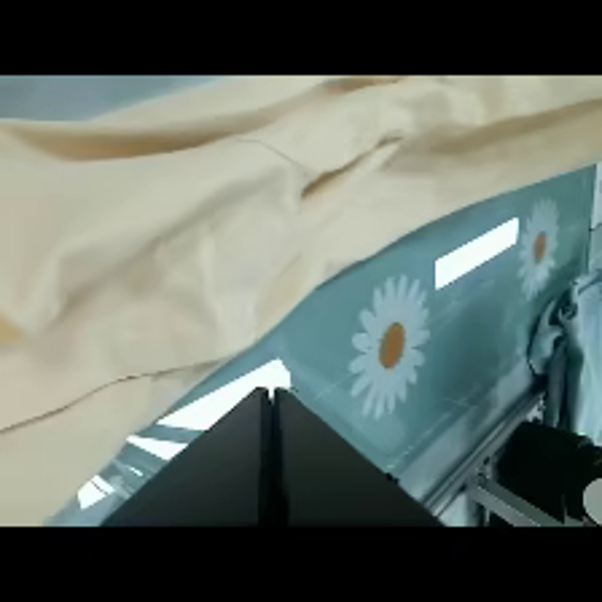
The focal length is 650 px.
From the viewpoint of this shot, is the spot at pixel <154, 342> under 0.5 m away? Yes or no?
Yes.
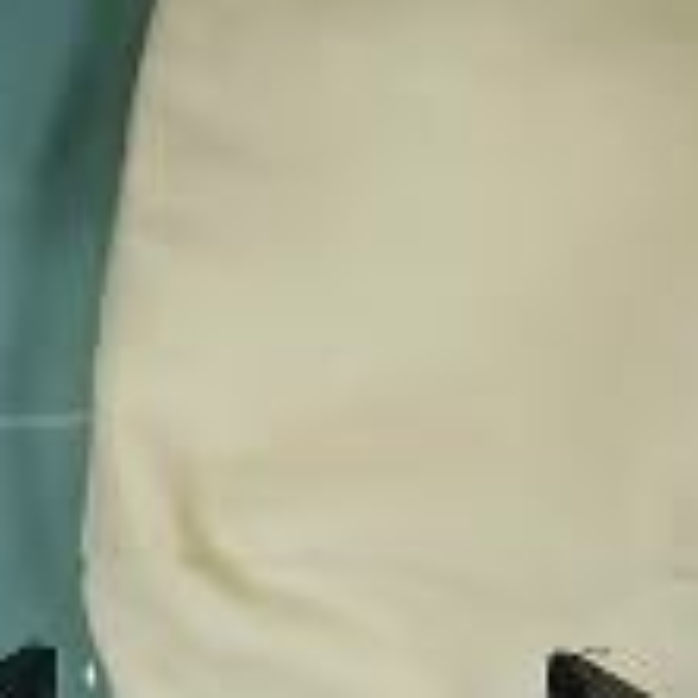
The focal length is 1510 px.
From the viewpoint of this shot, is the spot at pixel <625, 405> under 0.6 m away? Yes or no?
Yes.
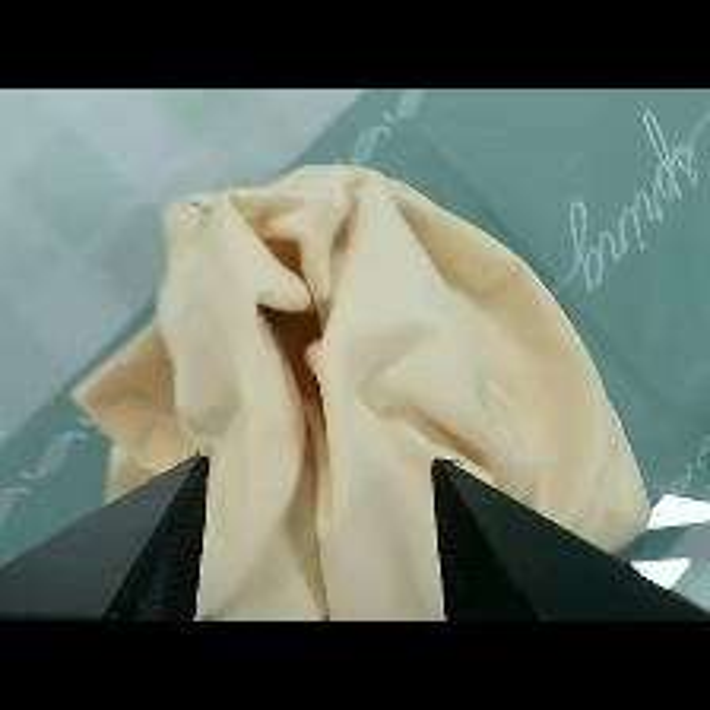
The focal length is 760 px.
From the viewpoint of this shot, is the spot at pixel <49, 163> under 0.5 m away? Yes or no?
Yes.
